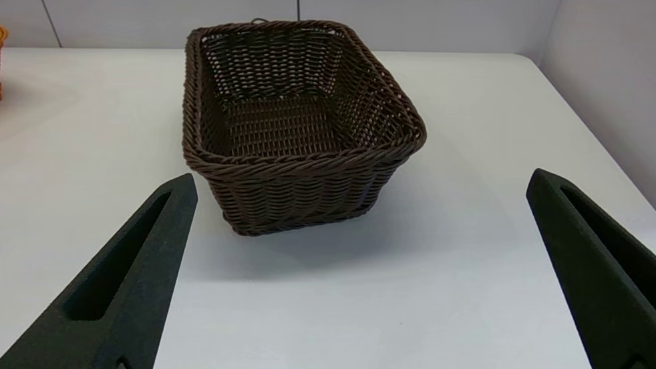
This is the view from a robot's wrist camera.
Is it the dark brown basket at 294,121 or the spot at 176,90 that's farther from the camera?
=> The spot at 176,90.
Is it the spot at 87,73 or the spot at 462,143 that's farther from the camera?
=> The spot at 87,73.
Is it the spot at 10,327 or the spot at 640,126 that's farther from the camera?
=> The spot at 640,126.
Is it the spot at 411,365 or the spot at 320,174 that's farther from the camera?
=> The spot at 320,174.
